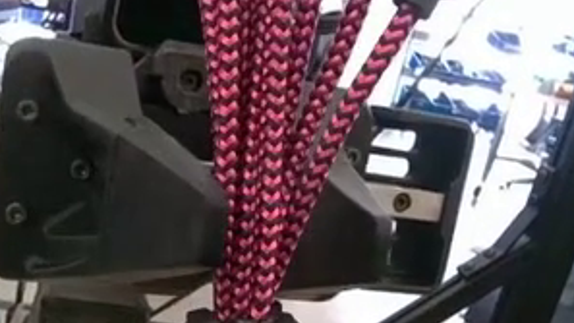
### what depth is pixel x=240, y=47 at
(1) 10.0 cm
(2) 14.9 cm
(3) 6.7 cm
(1)

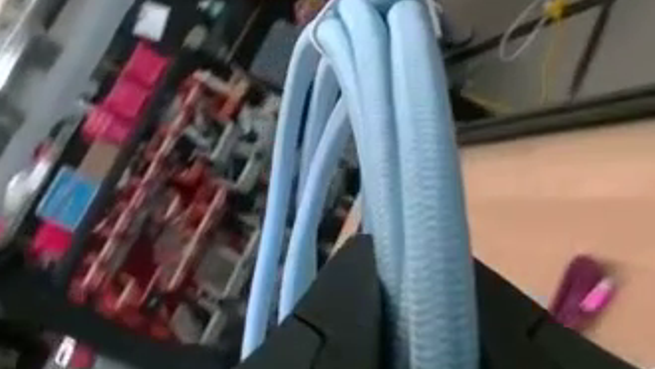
### what depth is pixel x=515, y=137 at
(1) 32.5 cm
(2) 64.2 cm
(3) 250.9 cm
(4) 126.9 cm
(2)

